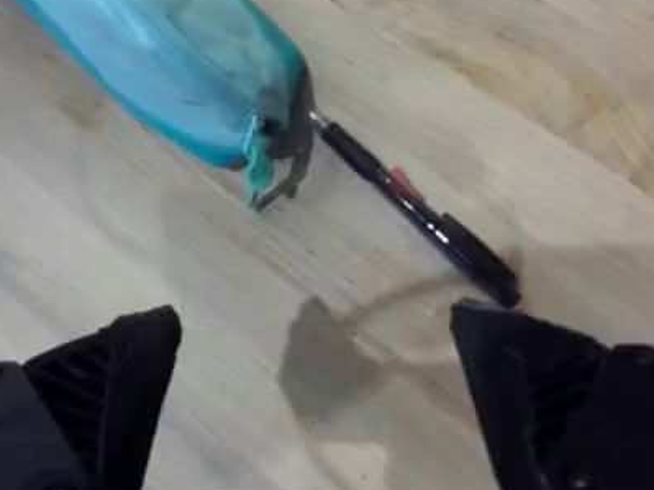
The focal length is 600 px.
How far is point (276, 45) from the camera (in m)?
0.29
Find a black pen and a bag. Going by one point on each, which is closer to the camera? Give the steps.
Black pen: pixel (445, 231), depth ≈ 29.3 cm
Bag: pixel (182, 48), depth ≈ 25.4 cm
Depths: 25.4 < 29.3
Closer: bag
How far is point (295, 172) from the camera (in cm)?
31.7
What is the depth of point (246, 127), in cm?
27.6
